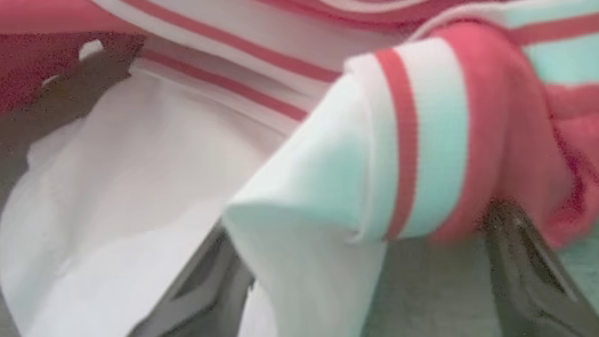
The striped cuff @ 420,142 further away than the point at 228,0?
no
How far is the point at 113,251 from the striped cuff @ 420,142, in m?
That's roughly 0.082 m.
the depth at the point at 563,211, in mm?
103 mm from the camera.
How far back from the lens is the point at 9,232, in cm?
The point at 9,232 sits about 14.9 cm away.
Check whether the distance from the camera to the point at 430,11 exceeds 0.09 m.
yes
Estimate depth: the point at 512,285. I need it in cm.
8.3 cm, roughly.
